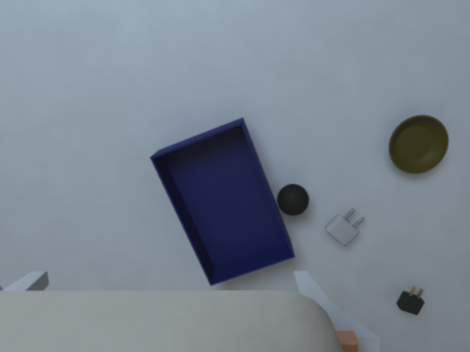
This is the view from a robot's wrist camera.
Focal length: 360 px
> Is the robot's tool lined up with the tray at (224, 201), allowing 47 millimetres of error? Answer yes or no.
no
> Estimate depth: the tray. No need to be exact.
about 495 millimetres
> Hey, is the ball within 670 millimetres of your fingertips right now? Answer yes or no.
yes
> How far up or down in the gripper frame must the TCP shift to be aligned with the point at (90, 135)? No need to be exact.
12 millimetres up
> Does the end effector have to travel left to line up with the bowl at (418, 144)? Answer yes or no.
no
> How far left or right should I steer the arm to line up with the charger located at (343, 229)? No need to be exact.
168 millimetres right
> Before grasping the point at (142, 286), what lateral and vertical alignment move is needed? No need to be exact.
122 millimetres left, then 216 millimetres down
